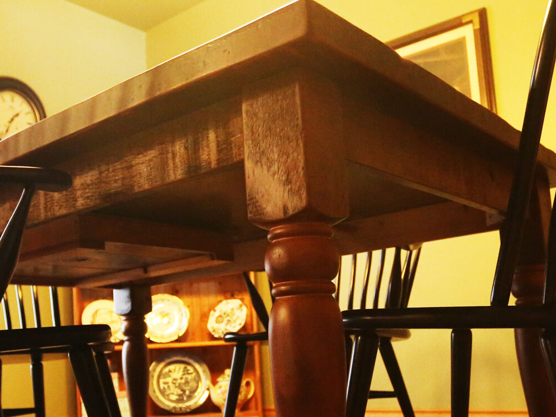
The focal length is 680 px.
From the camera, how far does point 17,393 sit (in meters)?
3.54

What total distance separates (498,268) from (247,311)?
2812mm

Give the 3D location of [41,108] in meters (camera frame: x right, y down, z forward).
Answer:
(-1.45, -0.60, 4.17)

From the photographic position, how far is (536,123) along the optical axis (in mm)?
1005

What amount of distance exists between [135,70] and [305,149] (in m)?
4.41

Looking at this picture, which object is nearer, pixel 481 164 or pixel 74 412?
pixel 481 164

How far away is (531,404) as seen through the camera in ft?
4.90

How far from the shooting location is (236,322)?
368 cm

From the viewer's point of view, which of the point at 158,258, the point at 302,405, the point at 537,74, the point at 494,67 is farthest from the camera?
the point at 494,67

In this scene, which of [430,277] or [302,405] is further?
[430,277]

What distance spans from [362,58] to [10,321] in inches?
62.5

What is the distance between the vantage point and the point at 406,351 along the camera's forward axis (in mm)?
3428

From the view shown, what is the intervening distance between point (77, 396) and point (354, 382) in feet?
9.44

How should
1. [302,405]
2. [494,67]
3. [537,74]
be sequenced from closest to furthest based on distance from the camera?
[302,405], [537,74], [494,67]

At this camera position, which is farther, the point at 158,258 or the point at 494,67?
the point at 494,67

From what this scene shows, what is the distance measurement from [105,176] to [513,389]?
98.6 inches

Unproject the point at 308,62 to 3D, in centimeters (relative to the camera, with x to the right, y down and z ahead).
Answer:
(3, -17, 88)

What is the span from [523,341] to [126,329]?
142 centimetres

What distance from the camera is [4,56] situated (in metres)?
4.08

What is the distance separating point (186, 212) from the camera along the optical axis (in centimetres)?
158

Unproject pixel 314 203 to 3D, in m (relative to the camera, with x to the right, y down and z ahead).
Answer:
(0.04, 0.00, 0.84)

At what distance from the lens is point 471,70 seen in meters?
3.48

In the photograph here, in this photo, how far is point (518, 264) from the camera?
1620 millimetres
